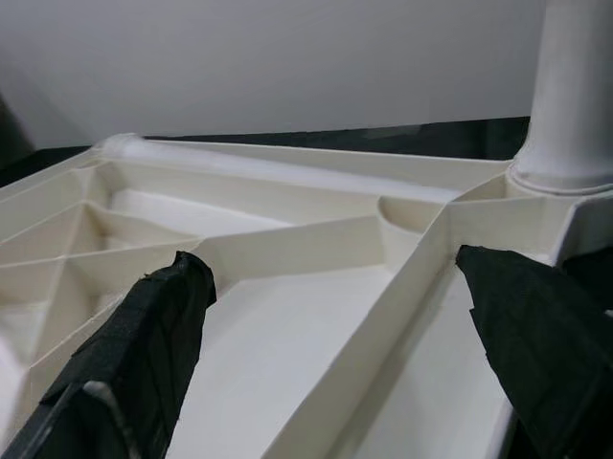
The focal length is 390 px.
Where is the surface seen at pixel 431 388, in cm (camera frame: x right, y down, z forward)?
(4.5, 6.1, 15.1)

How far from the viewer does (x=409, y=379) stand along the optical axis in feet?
0.514

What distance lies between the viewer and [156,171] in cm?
37.3

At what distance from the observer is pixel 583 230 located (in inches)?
7.96

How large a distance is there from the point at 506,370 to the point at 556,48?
171 millimetres

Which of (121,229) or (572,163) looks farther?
(121,229)

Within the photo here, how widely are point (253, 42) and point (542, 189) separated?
0.374m

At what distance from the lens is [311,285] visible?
0.751ft

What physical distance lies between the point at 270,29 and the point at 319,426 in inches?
16.87

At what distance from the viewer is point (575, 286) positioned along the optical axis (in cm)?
7.1

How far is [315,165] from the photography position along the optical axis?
0.301 meters

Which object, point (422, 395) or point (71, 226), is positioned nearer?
point (422, 395)

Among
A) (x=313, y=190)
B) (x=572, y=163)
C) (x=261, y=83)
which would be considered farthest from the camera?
(x=261, y=83)

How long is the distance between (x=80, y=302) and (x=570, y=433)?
266mm

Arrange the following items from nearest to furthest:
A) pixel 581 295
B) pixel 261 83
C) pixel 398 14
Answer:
pixel 581 295 → pixel 398 14 → pixel 261 83

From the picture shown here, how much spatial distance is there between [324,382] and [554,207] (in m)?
0.150

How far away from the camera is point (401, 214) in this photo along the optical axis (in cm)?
24.3

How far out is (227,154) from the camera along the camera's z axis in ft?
1.123

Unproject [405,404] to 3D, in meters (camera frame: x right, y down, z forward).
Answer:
(0.034, 0.066, 0.148)

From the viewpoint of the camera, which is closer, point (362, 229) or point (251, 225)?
point (362, 229)

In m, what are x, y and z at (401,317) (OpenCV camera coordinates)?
(0.040, 0.040, 0.178)

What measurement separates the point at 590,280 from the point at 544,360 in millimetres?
156

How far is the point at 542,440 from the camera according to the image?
7.1 cm
